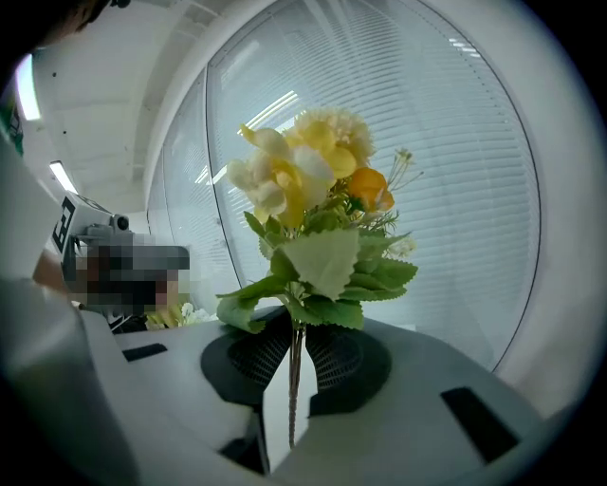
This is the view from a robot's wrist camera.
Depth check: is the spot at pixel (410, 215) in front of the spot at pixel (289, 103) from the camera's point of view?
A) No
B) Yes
B)

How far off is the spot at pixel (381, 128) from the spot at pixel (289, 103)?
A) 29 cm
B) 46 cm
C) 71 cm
A)

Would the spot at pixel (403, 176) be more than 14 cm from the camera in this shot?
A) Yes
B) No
A)

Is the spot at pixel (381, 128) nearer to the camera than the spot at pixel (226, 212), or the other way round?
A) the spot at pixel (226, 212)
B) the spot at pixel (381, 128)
B)

